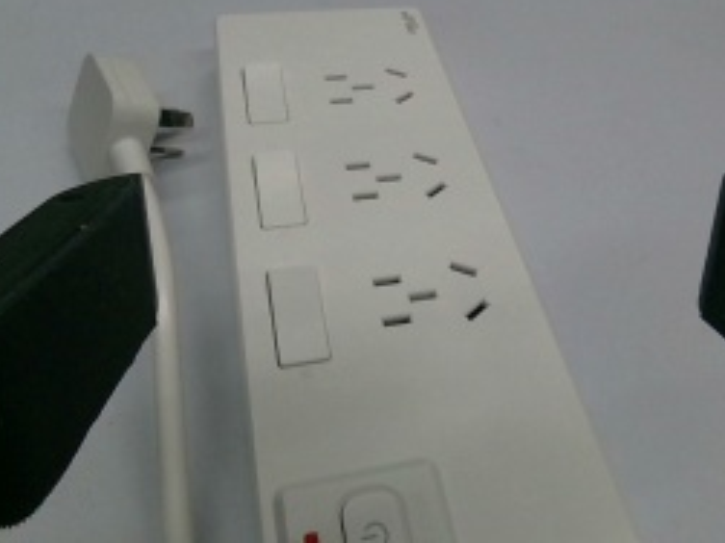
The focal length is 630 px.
The white rocker switch at pixel 296,298 is roughly 1.3 cm across.
When the white power strip and the white plug at pixel 116,116 are compared by distance to the camera, the closer is the white power strip.
The white rocker switch at pixel 296,298 lies at roughly 17.3 cm from the camera.
